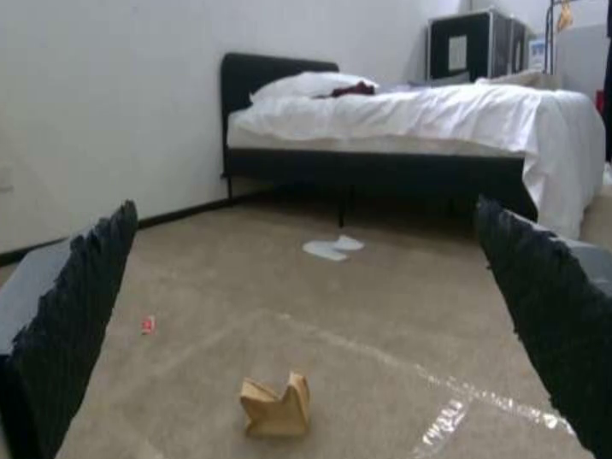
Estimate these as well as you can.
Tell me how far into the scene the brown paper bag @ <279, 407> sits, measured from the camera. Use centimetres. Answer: 86.5 centimetres
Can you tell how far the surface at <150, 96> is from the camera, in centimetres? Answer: 248.2 centimetres
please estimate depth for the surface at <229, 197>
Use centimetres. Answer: 301.4 centimetres
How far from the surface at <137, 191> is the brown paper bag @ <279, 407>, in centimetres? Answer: 190.0 centimetres
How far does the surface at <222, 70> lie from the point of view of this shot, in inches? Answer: 113.6 inches
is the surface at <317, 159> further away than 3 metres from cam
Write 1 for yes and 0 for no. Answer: 0
